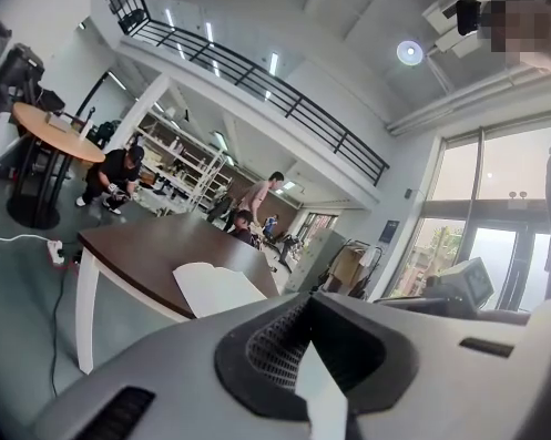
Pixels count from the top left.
Q1. I want to know how far the book at <215, 288> is from the camera.
(a) 0.22 meters
(b) 0.55 meters
(c) 0.35 meters
A1. b

Q2. Find the distance between the book at <215, 288> and pixel <397, 258>.
(a) 5.23 meters
(b) 2.88 meters
(c) 1.58 meters
A2. b

Q3. Range to pixel <397, 258>?
(a) 10.86 meters
(b) 3.89 meters
(c) 6.50 meters
(d) 2.33 meters
A3. d

Q4. Estimate the camera's range to pixel <222, 233>.
(a) 0.73 meters
(b) 1.48 meters
A4. b

Q5. How far into the scene is pixel <397, 264>, counting from the camera?
(a) 2.34 meters
(b) 1.37 meters
A5. a

Q6. What's the distance from my viewpoint to pixel <266, 60>?
(a) 2.63 meters
(b) 7.50 meters
(c) 4.44 meters
A6. c

Q7. Give me the direct distance from pixel <222, 233> to pixel <397, 264>.
(a) 2.72 meters
(b) 5.39 meters
(c) 1.38 meters
(d) 10.66 meters
A7. a

